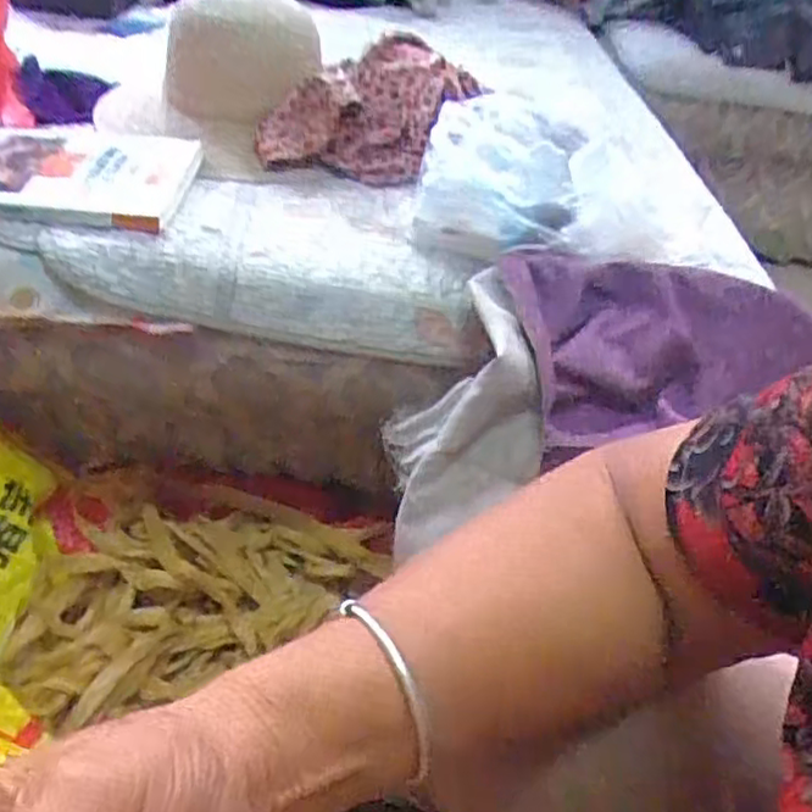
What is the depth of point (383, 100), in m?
0.845
